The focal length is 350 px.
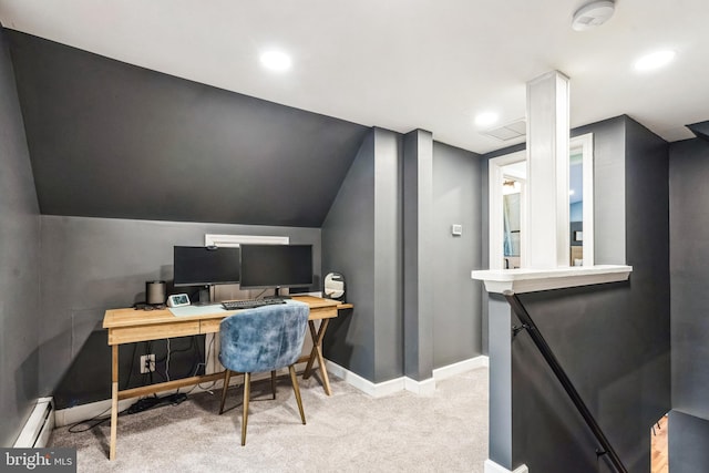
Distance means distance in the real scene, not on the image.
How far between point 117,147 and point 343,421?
251 centimetres

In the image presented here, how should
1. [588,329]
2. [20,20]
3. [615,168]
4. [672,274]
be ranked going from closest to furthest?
1. [20,20]
2. [588,329]
3. [615,168]
4. [672,274]

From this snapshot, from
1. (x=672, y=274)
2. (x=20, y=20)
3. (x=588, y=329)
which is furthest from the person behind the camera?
(x=672, y=274)

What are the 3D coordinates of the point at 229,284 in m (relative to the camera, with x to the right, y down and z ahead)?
(-1.08, 0.41, 3.04)

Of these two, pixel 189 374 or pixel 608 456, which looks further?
pixel 189 374

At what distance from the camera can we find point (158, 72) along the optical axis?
7.17 ft

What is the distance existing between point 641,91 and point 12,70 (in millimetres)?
3876

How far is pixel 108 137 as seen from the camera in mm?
2350

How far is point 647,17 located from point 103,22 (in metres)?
2.59

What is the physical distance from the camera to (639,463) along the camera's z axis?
2.96 m

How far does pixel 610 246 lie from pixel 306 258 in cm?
259

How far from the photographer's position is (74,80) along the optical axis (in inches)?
80.4

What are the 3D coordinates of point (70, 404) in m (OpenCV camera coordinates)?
(-2.04, 1.21, 2.51)

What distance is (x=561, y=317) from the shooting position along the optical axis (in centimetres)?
215

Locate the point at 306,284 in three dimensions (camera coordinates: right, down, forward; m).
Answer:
(-0.45, 0.44, 3.27)

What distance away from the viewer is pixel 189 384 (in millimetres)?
2672

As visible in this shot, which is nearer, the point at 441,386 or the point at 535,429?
the point at 535,429

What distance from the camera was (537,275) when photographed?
185 centimetres

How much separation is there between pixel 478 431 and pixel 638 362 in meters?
1.59

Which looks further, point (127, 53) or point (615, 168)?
point (615, 168)

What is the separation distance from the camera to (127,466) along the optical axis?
2.00 metres

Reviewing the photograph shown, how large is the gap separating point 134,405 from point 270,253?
1.55 m

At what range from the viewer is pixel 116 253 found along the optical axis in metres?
2.73
